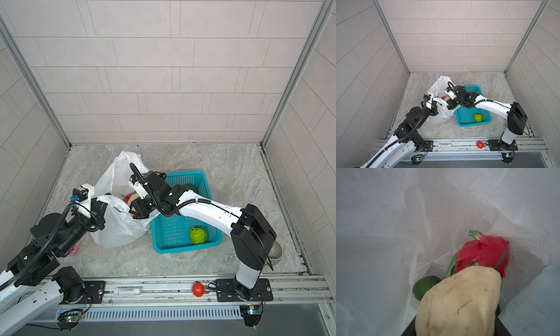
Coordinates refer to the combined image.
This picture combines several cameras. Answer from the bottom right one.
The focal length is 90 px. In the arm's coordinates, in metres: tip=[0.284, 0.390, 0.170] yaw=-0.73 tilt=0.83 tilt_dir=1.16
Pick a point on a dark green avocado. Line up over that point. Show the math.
Dark green avocado: at (424, 287)
Where the gripper would land: (456, 311)
Gap right in the picture ≈ -0.127 m
Gap up in the picture ≈ 0.026 m
Picture right, in the arm's axes = (cos(yaw), sin(yaw)) = (cos(-0.73), sin(-0.73)) = (0.745, -0.667)
Picture up, in the arm's axes = (-sin(yaw), cos(yaw)) = (0.667, 0.745)
Move = gap right * picture right + gap up * picture up = -0.127 * (0.745, -0.667) + 0.026 * (0.667, 0.745) = (-0.077, 0.104) m
Target = tip + move = (0.284, 0.390) + (-0.077, 0.104) = (0.207, 0.494) m
Length of the move = sqrt((-0.077)^2 + 0.104^2) = 0.129 m
Lined up before moving (within 0.02 m)? 0.129 >= 0.02, so no
